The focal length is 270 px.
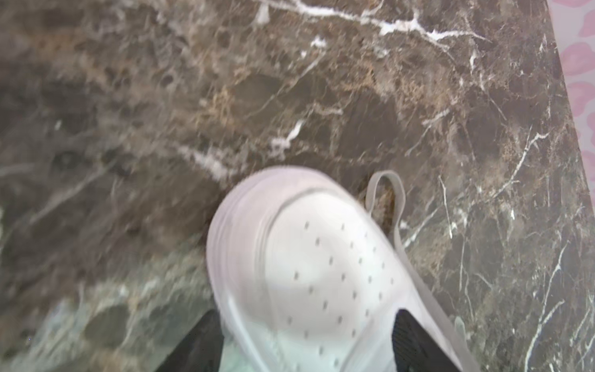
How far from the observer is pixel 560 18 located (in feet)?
1.484

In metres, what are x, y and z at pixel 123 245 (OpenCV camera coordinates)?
(-0.078, 0.025, 0.124)

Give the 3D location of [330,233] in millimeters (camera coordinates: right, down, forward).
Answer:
(14, 18, 113)

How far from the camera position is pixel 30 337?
10.9cm

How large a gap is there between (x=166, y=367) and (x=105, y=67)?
119 millimetres

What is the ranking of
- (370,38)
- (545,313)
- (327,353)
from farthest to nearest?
1. (545,313)
2. (370,38)
3. (327,353)

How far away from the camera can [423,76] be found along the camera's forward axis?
0.238 m

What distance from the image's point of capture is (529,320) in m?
0.318

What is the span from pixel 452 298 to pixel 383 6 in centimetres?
24.6

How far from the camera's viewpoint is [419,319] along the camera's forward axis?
0.122m

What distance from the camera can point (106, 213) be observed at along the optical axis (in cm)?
12.1

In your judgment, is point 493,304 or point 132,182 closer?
point 132,182

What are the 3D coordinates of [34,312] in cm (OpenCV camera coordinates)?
(-10.1, 4.5, 10.9)

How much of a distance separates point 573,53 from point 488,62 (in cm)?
32.5

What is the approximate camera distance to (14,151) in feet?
0.352

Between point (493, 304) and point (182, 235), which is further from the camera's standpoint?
point (493, 304)

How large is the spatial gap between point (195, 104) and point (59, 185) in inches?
2.58

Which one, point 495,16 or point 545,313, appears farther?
point 545,313

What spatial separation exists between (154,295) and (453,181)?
0.835 feet

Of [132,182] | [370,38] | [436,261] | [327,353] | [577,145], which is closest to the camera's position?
[327,353]

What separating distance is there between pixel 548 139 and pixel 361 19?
0.375 metres

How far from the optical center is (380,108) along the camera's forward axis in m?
0.209

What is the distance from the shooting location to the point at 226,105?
149 mm
